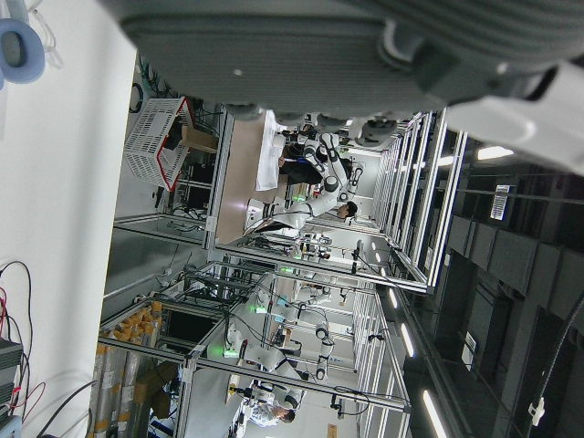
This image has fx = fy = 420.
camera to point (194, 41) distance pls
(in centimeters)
9.5
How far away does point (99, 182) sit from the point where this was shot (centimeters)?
100.9
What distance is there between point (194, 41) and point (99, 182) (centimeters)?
101.7
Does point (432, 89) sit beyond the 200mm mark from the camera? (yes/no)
no
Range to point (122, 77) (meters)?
1.017
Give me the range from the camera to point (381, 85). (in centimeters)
10.1
